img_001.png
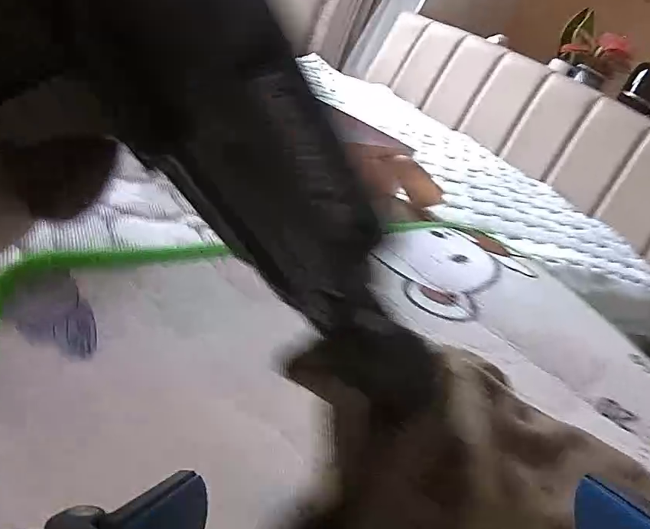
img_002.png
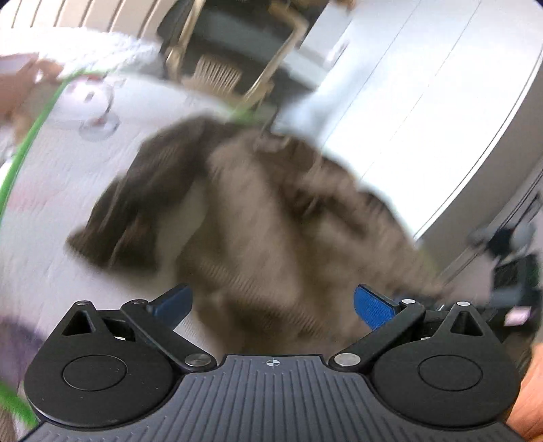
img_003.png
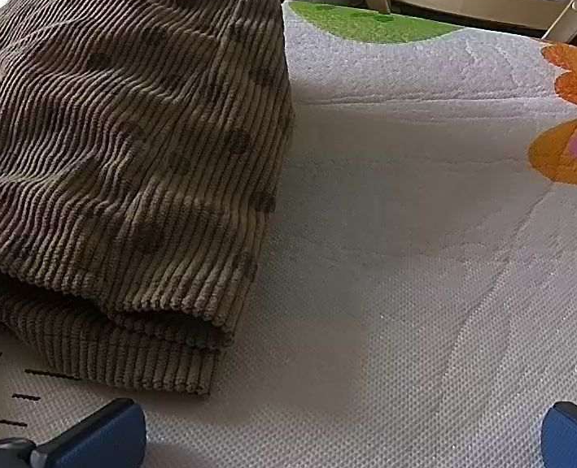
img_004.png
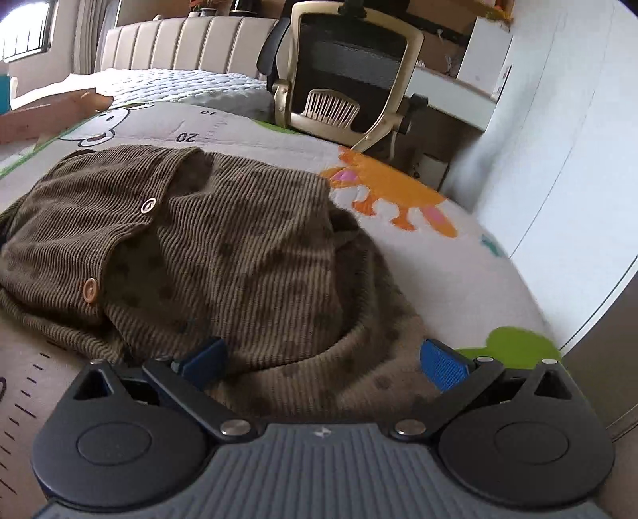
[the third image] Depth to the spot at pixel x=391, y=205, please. 0.219 m
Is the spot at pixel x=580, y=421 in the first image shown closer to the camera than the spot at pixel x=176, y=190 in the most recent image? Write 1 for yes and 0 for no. 0
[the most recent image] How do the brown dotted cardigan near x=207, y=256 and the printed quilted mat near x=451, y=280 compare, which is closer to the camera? The brown dotted cardigan
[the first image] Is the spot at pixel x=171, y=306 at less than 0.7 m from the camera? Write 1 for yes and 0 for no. 1
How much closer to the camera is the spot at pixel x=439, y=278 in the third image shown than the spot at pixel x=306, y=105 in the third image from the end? 1.322 m
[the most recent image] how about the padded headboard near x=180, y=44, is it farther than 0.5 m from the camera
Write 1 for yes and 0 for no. 1
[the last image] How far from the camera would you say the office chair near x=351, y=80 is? 0.912 m
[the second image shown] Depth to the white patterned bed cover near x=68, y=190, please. 0.181 m
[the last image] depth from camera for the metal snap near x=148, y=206 0.171 m
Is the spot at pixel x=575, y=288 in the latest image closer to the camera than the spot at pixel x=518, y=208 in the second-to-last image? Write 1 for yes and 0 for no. 0
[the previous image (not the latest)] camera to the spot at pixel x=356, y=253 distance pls 0.198 m
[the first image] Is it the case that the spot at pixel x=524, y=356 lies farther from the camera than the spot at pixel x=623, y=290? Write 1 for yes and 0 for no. 0
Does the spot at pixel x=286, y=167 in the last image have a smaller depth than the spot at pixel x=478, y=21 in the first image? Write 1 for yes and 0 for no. 1
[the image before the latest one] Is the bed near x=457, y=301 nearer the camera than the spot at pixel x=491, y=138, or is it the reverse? The bed near x=457, y=301
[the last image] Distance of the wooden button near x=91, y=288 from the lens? 0.124 m
